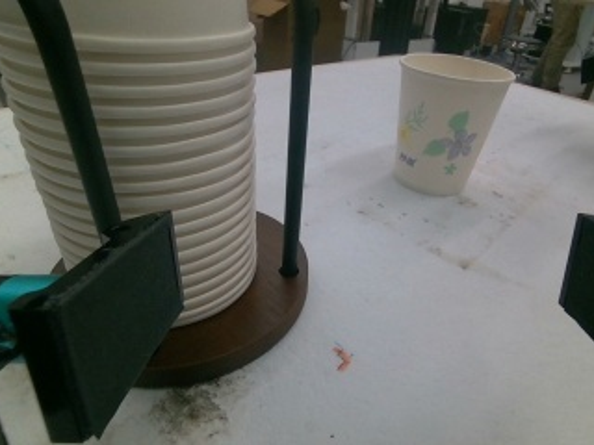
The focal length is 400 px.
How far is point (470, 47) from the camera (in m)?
3.490
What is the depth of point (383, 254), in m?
0.214
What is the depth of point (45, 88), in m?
0.100
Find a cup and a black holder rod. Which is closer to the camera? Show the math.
Cup: pixel (453, 86), depth ~ 23.1 cm
Black holder rod: pixel (84, 139), depth ~ 9.1 cm
Depths: 9.1 < 23.1
Closer to the camera: black holder rod
